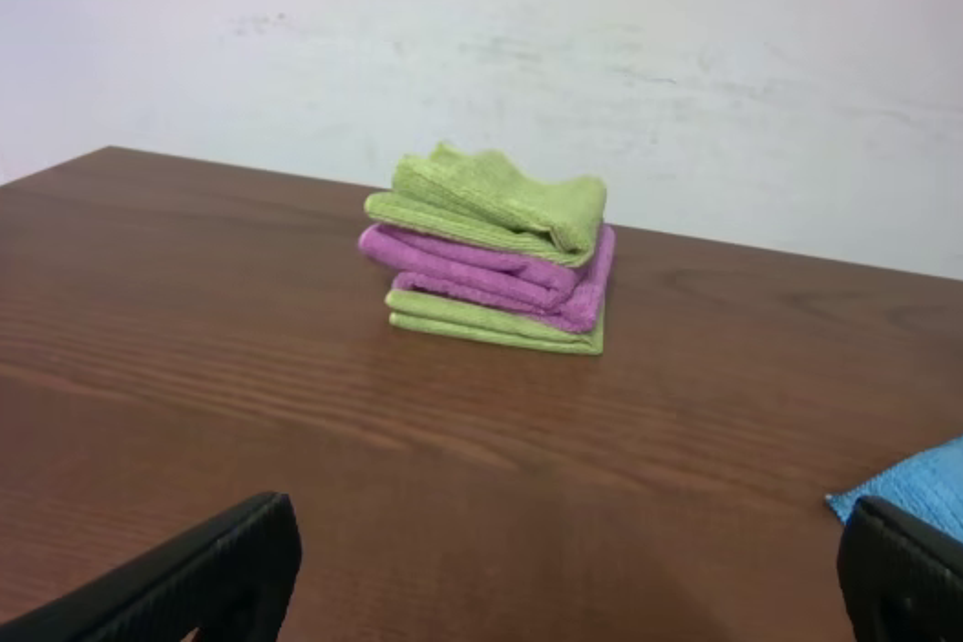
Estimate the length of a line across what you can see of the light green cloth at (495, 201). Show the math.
Physical size: about 14.3 cm
Edge pixels: (395, 176), (599, 227)
Size in the image = sqrt((599 - 395)^2 + (227 - 176)^2) = 210 px
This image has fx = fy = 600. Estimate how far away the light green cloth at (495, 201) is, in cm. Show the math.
Distance from the camera = focal length * physical size / size in the image = 600 * 14.3 / 210 = 40.9 cm
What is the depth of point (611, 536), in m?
0.295
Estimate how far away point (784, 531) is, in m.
0.311
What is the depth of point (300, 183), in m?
0.627
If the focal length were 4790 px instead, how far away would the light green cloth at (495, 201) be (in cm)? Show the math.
Distance from the camera = focal length * physical size / size in the image = 4790 * 14.3 / 210 = 326.2 cm
